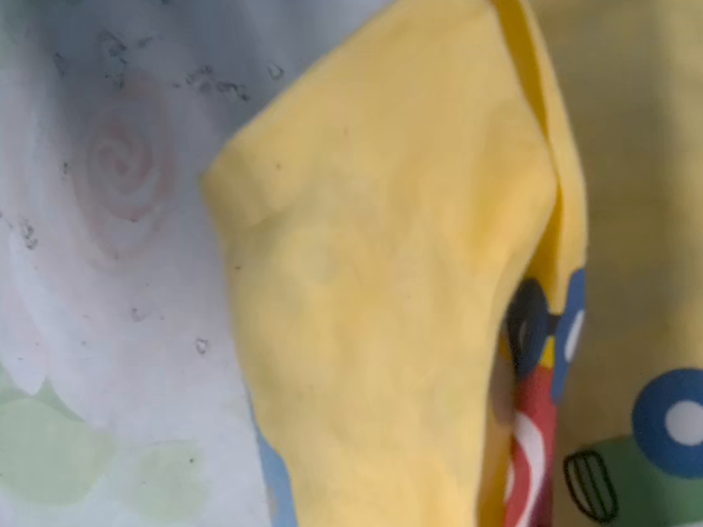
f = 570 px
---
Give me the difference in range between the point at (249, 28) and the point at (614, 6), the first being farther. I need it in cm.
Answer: 5.4
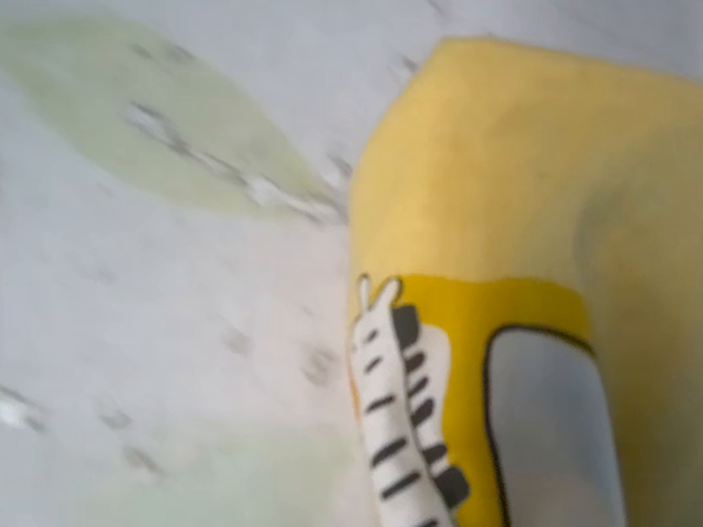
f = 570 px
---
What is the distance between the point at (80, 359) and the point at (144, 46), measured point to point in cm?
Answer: 5.4
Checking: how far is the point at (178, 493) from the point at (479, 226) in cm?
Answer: 6.8
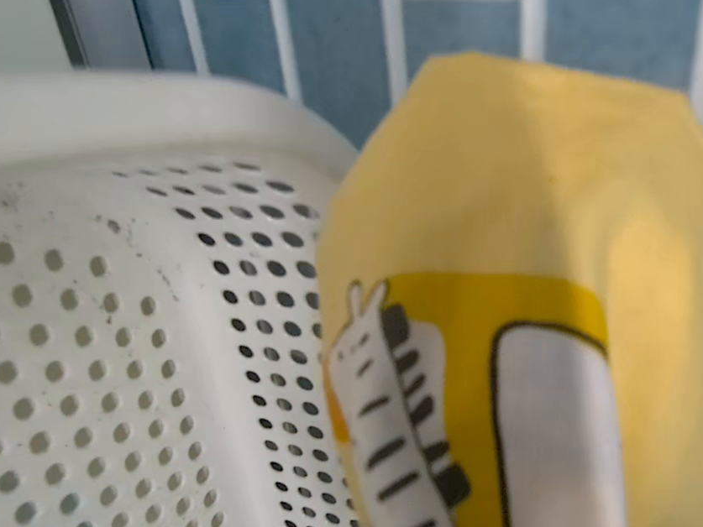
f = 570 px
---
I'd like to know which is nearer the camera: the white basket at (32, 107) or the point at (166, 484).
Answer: white basket at (32, 107)
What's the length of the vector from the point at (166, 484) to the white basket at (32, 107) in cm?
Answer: 17.4
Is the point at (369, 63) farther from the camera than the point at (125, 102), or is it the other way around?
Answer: point at (369, 63)
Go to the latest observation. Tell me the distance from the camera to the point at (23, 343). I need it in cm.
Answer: 20.1
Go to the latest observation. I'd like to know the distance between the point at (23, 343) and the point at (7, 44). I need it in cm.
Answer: 8.0
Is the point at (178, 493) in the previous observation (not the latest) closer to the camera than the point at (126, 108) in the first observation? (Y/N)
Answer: Y.
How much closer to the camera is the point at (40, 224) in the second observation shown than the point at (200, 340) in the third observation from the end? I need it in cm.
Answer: 4.6
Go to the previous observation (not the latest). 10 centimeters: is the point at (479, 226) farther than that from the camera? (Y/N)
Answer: N.
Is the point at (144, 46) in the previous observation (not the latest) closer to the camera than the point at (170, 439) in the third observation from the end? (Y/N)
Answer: Y.
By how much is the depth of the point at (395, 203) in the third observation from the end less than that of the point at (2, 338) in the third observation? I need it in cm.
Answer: 7.9
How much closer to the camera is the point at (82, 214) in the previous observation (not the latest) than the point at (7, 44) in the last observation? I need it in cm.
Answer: 8.0
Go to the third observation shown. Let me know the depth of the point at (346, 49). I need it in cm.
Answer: 17.1
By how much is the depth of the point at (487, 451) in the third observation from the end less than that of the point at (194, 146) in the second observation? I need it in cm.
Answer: 2.8
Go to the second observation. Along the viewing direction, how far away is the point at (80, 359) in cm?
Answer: 10.9
